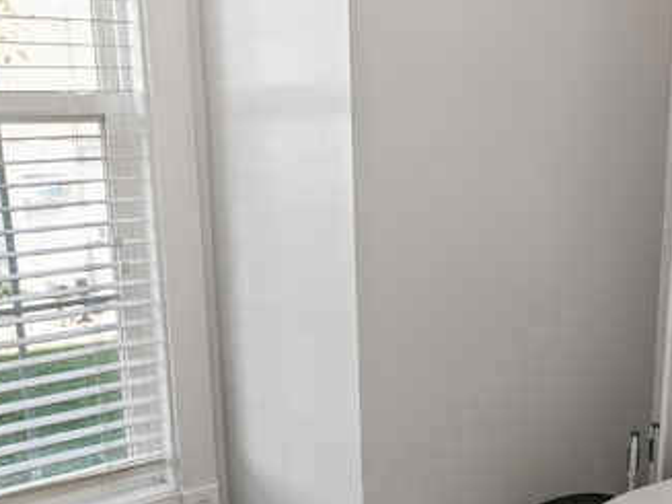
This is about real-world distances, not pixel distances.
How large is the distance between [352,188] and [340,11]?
0.31m

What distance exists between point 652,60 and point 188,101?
1076 millimetres

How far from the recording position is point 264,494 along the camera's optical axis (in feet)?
7.22

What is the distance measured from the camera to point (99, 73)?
2126mm

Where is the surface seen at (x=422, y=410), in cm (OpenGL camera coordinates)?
(18, -32, -184)

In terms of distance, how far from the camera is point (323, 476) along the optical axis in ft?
6.35

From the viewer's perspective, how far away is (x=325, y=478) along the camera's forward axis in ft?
6.32

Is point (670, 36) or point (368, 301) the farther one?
point (670, 36)

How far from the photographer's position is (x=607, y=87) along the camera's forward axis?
2.00 metres

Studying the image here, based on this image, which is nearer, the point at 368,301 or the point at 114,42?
the point at 368,301

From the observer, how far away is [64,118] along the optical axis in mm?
2105

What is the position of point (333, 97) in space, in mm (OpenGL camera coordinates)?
(-1, 283, -1715)

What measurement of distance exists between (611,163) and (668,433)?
641mm

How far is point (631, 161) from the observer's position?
6.83 feet

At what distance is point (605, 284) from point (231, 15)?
1034 millimetres

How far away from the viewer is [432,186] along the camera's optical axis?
5.85 feet

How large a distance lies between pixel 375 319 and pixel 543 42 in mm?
681

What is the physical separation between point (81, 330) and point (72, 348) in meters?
0.05

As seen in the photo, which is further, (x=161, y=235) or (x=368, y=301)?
(x=161, y=235)

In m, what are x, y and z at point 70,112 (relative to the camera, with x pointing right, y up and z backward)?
(-0.57, 0.30, -2.10)

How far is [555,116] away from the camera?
1929 mm
